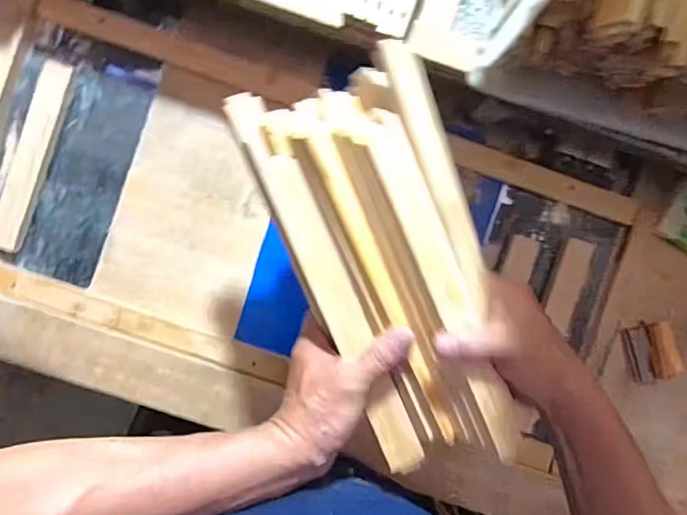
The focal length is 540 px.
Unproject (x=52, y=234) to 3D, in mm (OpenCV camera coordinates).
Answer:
(-323, -25, 585)

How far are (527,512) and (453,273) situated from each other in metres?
0.484

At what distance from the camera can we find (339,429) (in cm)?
38.3

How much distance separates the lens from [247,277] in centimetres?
60.1

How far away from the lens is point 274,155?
0.398 m

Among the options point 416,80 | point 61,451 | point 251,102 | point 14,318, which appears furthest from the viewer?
point 14,318

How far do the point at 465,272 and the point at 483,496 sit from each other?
0.343 meters

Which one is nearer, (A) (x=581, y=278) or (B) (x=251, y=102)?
(B) (x=251, y=102)

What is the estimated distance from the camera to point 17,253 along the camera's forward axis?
58.1cm

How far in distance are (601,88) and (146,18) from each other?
46.8 centimetres

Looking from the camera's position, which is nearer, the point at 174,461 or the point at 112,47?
the point at 174,461

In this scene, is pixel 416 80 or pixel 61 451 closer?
pixel 61 451

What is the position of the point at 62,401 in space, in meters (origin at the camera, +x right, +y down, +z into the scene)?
(-0.732, 0.375, 1.373)

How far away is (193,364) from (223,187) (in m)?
0.194

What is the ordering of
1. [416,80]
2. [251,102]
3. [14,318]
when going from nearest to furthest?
[416,80], [251,102], [14,318]

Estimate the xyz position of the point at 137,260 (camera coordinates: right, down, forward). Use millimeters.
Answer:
(-231, 3, 595)

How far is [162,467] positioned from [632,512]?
1.015 feet

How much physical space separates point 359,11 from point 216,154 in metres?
0.218

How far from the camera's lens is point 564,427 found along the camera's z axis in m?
0.399

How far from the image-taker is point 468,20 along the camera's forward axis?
51.1 centimetres

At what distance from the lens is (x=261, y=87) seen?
0.593 meters

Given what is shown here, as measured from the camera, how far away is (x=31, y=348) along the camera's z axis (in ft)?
1.875

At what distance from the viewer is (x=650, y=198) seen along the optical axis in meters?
0.620
